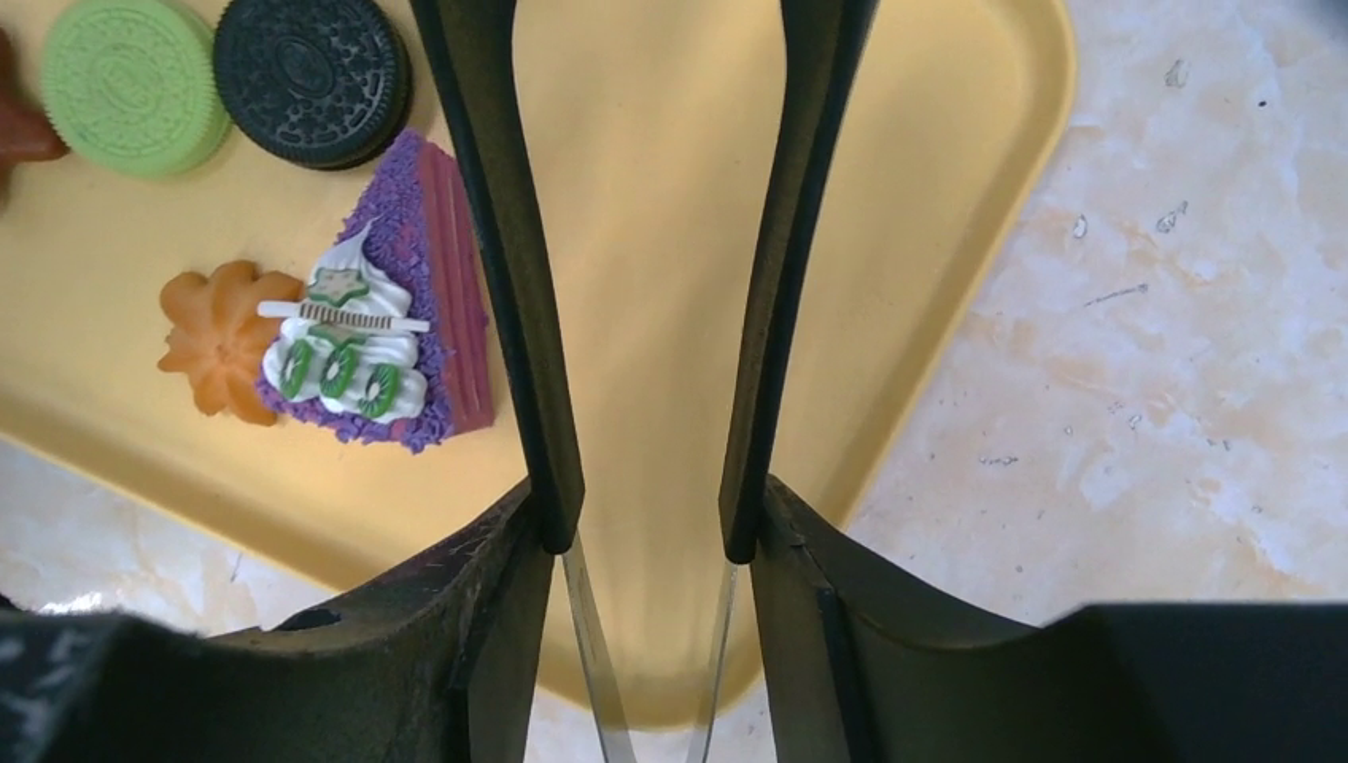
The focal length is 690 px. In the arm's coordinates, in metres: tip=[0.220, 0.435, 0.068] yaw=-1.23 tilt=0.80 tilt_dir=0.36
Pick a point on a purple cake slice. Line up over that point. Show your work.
Purple cake slice: pixel (414, 199)
Where the gripper would land: (661, 448)
Error right in the image ≈ -0.056 m
Error up in the image ≈ 0.061 m
Image right, in the arm's axes = (cos(yaw), sin(yaw)) = (cos(-1.23), sin(-1.23)) = (0.334, -0.942)
Image up, in the arm's axes = (-sin(yaw), cos(yaw)) = (0.942, 0.334)
Move = error right * image right + error up * image up = -0.056 * (0.334, -0.942) + 0.061 * (0.942, 0.334) = (0.039, 0.073) m
Target = tip + move = (0.220, 0.435) + (0.039, 0.073) = (0.259, 0.508) m
Length of the move = sqrt(0.039^2 + 0.073^2) = 0.083 m
Lined up before the move (within 0.02 m)? 0.083 >= 0.02, so no
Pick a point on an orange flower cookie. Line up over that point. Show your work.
Orange flower cookie: pixel (221, 334)
Where the gripper would land: (661, 448)
Error right in the image ≈ -0.112 m
Error up in the image ≈ 0.031 m
Image right, in the arm's axes = (cos(yaw), sin(yaw)) = (cos(-1.23), sin(-1.23)) = (0.334, -0.942)
Image up, in the arm's axes = (-sin(yaw), cos(yaw)) = (0.942, 0.334)
Move = error right * image right + error up * image up = -0.112 * (0.334, -0.942) + 0.031 * (0.942, 0.334) = (-0.008, 0.116) m
Target = tip + move = (0.220, 0.435) + (-0.008, 0.116) = (0.212, 0.551) m
Length of the move = sqrt((-0.008)^2 + 0.116^2) = 0.116 m
Lined up before the move (within 0.02 m)? 0.116 >= 0.02, so no
